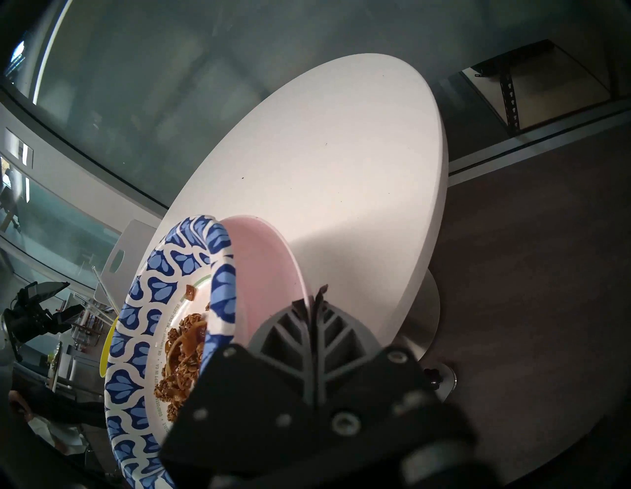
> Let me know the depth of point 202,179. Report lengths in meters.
Approximately 0.705 meters.
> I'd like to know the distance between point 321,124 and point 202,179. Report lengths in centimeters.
About 47.7 centimeters apart.
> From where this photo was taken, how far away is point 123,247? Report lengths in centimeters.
107.2 centimeters or so.
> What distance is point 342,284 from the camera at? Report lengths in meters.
Looks like 0.205 meters.
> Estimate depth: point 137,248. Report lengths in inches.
About 43.7 inches from the camera.
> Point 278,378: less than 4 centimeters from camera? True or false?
False
